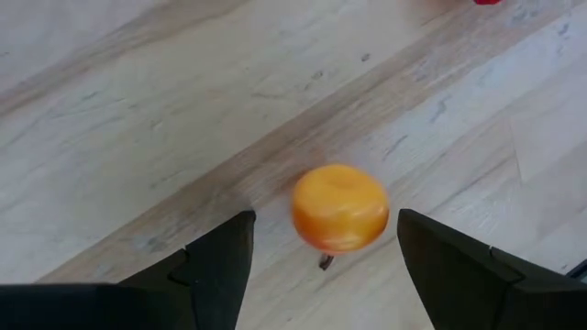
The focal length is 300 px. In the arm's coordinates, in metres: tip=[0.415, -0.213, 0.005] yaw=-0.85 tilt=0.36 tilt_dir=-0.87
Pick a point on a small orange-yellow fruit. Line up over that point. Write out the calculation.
Small orange-yellow fruit: pixel (339, 198)
Spot straight below the gripper: (323, 219)
Error right in the picture ~ -0.001 m
Error up in the picture ~ 0.014 m
Picture right, in the arm's axes = (cos(yaw), sin(yaw)) = (cos(-0.85), sin(-0.85)) = (0.660, -0.751)
Picture up, in the arm's axes = (-sin(yaw), cos(yaw)) = (0.751, 0.660)
Move = error right * picture right + error up * picture up = -0.001 * (0.660, -0.751) + 0.014 * (0.751, 0.660) = (0.010, 0.010) m
Target = tip + move = (0.415, -0.213) + (0.010, 0.010) = (0.425, -0.203) m
Length of the move = sqrt(0.010**2 + 0.010**2) = 0.014 m
Lined up already (within 0.02 m)? 0.014 < 0.02, so yes
